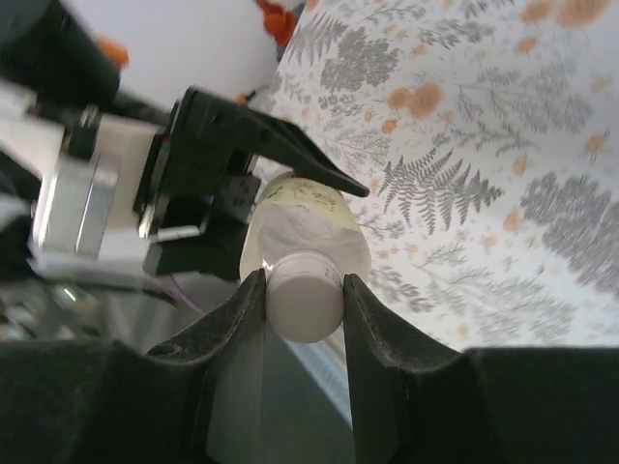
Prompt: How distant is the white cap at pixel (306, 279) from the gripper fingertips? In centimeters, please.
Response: Roughly 1.7 centimeters

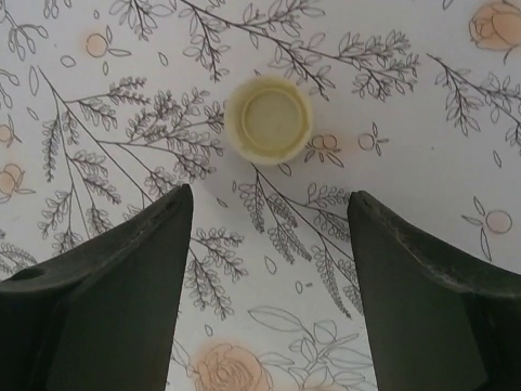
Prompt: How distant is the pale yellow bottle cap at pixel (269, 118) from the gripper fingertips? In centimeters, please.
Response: Roughly 2.9 centimeters

